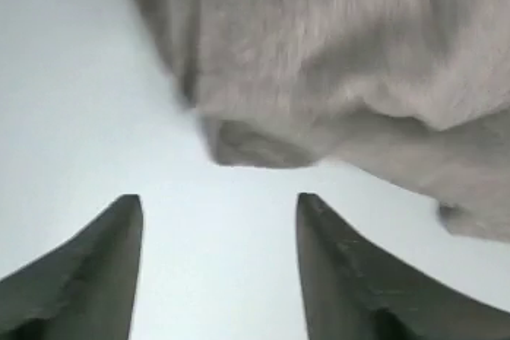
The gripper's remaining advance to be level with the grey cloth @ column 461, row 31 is 10.6 centimetres.
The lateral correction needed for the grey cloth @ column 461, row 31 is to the right.
